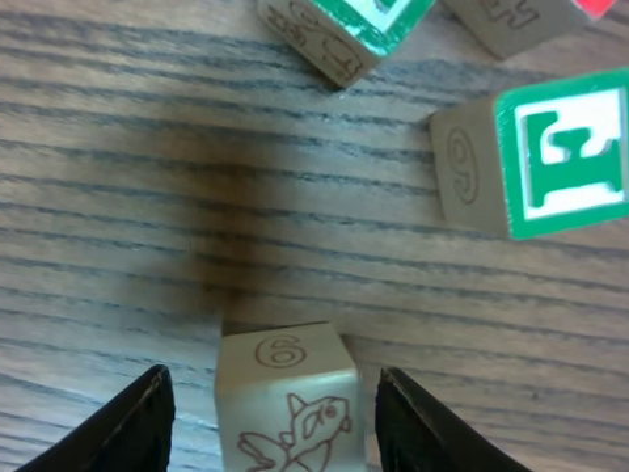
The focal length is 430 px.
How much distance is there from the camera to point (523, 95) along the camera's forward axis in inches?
3.34

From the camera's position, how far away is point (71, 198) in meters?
0.102

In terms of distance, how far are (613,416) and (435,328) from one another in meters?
0.064

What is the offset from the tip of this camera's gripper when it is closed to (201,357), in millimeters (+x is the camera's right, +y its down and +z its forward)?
(-21, -2, 19)

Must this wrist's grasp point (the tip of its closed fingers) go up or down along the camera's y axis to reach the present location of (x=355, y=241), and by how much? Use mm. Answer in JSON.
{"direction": "up", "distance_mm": 33}

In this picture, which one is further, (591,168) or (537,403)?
(537,403)

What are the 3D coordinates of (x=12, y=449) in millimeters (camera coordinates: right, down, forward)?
(-83, 59, 108)

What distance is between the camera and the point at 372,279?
11.8 centimetres

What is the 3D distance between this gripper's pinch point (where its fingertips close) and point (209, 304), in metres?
0.030

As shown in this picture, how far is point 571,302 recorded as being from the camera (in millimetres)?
128

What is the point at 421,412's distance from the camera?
7.3cm

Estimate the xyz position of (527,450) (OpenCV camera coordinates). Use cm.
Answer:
(6.3, 6.4, 13.4)

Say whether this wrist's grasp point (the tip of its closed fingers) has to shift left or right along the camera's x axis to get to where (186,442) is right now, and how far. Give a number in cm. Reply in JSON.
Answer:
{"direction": "left", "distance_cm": 2.6}

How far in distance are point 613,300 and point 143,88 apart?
142 millimetres

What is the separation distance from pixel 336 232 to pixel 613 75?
0.216 feet

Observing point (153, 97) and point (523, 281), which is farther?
point (523, 281)

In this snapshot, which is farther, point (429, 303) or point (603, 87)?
point (429, 303)

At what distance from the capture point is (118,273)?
10.6 centimetres

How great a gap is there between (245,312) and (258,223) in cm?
2.4

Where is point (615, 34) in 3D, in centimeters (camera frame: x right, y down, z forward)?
(7.9, -5.3, 11.9)

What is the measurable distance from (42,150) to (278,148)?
0.194 ft

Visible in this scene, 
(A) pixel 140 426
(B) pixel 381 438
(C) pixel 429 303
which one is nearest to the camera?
(A) pixel 140 426

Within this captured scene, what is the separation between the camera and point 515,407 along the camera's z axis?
13.1 centimetres

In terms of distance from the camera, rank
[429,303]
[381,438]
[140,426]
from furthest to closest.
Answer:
[429,303], [381,438], [140,426]

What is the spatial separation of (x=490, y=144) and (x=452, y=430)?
0.178 ft

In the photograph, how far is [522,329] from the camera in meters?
0.127

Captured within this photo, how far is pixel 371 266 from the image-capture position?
117mm
